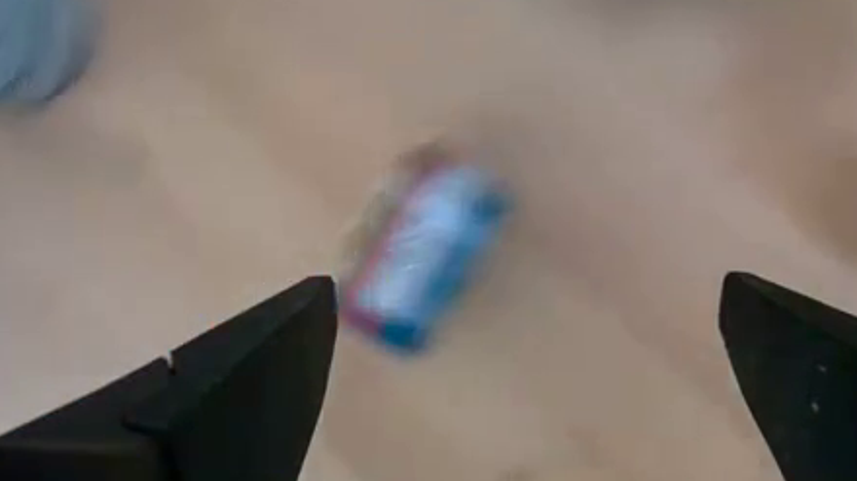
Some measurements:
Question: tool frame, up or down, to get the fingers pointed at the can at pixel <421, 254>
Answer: down

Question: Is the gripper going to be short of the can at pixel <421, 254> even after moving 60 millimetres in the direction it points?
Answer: yes

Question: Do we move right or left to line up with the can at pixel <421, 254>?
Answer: left

